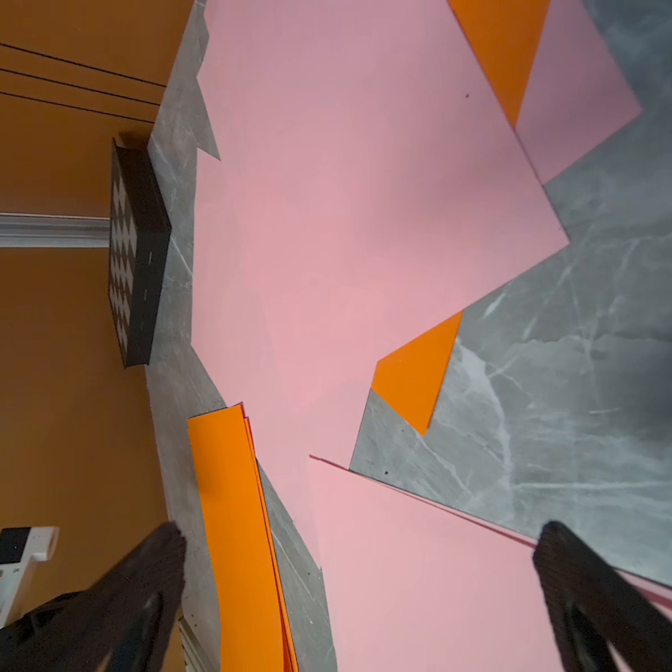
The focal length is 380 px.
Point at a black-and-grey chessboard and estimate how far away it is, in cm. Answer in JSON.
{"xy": [138, 262], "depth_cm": 48.6}
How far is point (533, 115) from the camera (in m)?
0.126
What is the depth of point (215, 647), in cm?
52.9
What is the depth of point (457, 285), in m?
0.156
